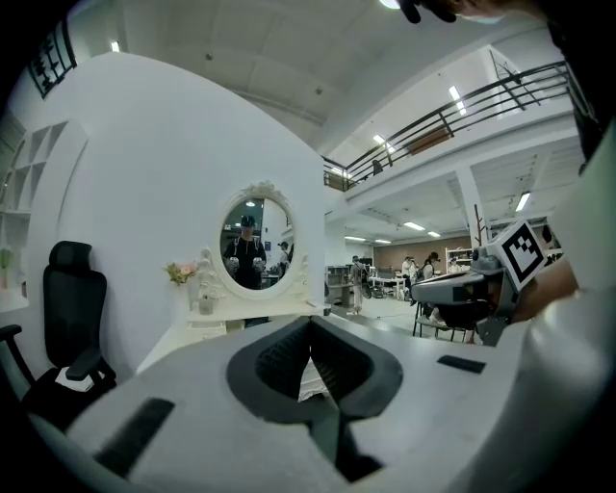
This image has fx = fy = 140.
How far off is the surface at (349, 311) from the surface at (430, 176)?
Around 382 cm
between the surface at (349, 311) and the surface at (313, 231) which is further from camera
The surface at (349, 311)
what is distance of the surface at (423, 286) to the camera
Around 17 cm
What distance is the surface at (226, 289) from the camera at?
Around 71 cm
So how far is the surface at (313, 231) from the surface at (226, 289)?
Around 67 cm
